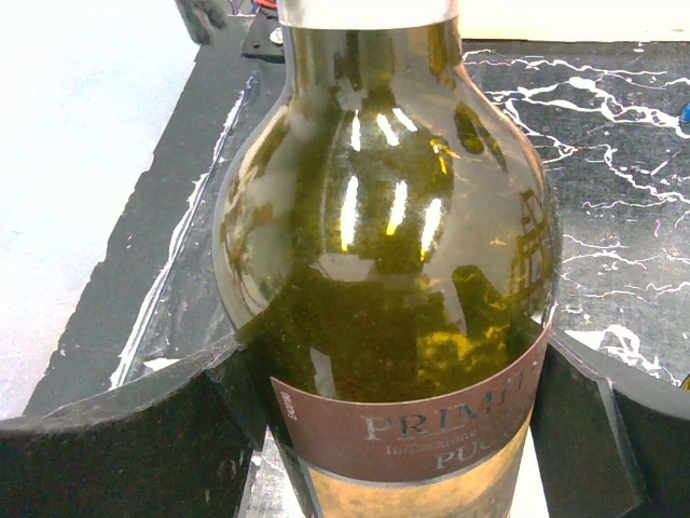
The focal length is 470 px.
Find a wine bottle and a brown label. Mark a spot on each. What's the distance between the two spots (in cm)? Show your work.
Wine bottle: pixel (387, 253), depth ≈ 7.3 cm
Brown label: pixel (384, 442), depth ≈ 8.7 cm
Difference across the image ≈ 3.5 cm
Depth difference = 8.7 - 7.3 = 1.4 cm
Total distance = √(difference across the image² + depth difference²) = √(3.5² + 1.4²) = 3.8 cm
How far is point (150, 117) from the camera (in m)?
0.397
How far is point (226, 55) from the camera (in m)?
0.425
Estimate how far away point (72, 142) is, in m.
0.389
